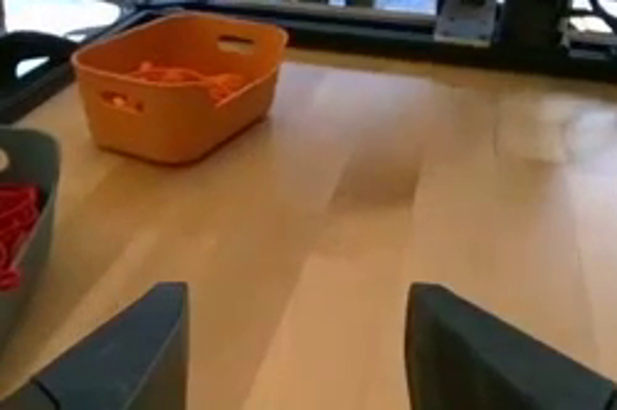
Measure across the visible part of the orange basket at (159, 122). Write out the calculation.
Actual size ~ 14.0 cm
Edges: (80, 87), (275, 87)
Size in pixels = 275 - 80 = 195 px
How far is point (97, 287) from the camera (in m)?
0.397
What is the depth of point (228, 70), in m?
0.627
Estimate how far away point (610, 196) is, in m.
0.492
